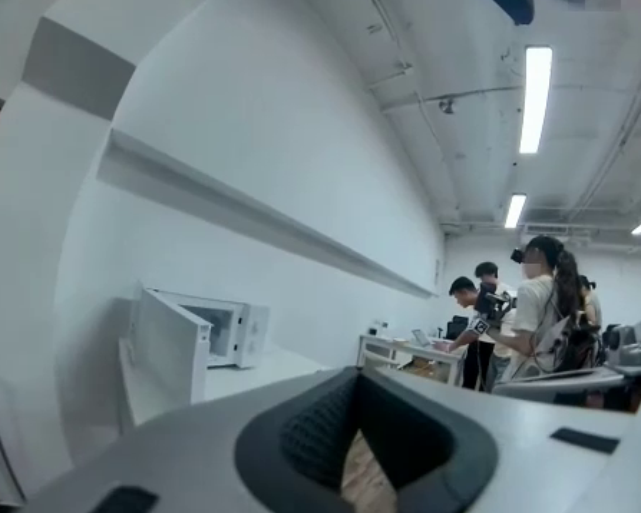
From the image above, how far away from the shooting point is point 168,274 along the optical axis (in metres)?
0.874

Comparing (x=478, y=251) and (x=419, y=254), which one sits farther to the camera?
(x=478, y=251)

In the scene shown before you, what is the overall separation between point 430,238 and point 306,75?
307.7 cm

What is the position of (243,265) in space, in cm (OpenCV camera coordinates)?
(-41.3, 4.8, 115.1)

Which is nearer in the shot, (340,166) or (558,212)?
(340,166)

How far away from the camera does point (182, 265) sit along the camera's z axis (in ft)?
3.025

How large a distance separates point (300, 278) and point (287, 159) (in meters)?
0.743

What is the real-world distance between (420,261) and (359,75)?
246.4 centimetres

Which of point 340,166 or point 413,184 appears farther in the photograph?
point 413,184

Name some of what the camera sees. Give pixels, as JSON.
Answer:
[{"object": "microwave", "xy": [211, 331]}]

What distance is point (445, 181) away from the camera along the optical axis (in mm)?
2767

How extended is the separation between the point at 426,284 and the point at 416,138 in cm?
222.5

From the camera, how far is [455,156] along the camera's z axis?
2.351m

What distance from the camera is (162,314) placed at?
0.439 m

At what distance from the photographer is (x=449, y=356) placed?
1.438 m

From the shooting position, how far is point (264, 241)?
1.245 metres

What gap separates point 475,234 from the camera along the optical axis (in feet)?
12.888

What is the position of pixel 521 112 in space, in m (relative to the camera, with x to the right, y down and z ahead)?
(1.953, -1.525, 1.377)
